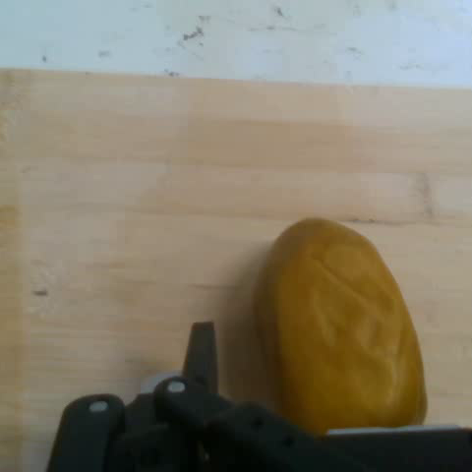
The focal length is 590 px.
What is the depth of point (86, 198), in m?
0.26
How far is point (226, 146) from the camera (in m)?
0.28
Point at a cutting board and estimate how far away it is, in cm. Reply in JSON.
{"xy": [115, 206], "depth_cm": 26.3}
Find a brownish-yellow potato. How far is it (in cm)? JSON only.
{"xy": [338, 334], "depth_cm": 18.8}
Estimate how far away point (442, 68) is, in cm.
31.4
